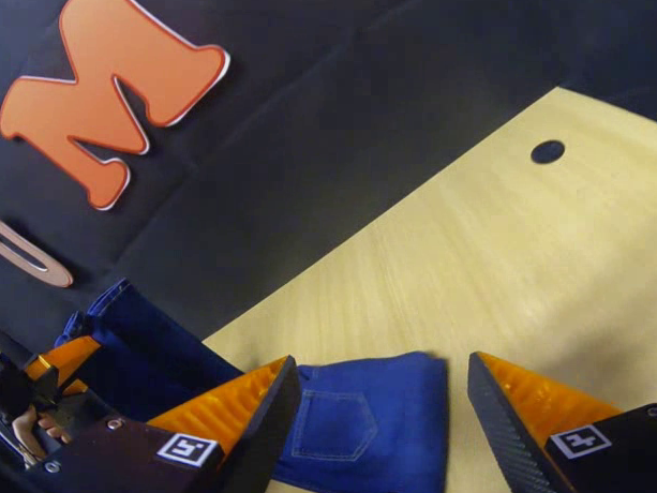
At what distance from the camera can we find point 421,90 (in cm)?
44.9

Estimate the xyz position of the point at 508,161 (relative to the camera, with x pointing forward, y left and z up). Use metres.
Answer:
(0.472, -0.282, 0.149)

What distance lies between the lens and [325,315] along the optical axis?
22.40 inches

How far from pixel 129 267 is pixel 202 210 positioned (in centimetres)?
23.4

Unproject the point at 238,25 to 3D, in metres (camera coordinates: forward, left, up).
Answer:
(0.336, 0.125, 0.306)

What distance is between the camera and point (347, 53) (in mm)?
392

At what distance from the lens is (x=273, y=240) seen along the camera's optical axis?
24.21 inches

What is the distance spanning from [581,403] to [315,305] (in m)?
0.534

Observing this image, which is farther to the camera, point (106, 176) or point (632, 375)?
point (106, 176)

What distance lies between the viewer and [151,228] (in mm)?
549

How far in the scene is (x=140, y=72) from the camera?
0.349 metres

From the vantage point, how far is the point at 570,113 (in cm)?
42.4

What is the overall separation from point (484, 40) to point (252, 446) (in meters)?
0.584

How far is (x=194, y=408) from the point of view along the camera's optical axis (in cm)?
10.3

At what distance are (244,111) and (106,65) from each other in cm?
22.3

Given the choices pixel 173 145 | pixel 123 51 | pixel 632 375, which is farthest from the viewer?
pixel 173 145

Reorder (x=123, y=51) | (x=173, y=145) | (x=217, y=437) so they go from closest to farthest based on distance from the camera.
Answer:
(x=217, y=437) < (x=123, y=51) < (x=173, y=145)

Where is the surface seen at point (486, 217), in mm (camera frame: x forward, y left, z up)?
(452, -224, 45)

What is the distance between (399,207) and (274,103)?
0.298 meters

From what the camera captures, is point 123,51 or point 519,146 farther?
point 519,146

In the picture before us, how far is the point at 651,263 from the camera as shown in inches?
9.36

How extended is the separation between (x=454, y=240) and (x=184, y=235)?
448mm

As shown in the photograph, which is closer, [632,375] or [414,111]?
[632,375]
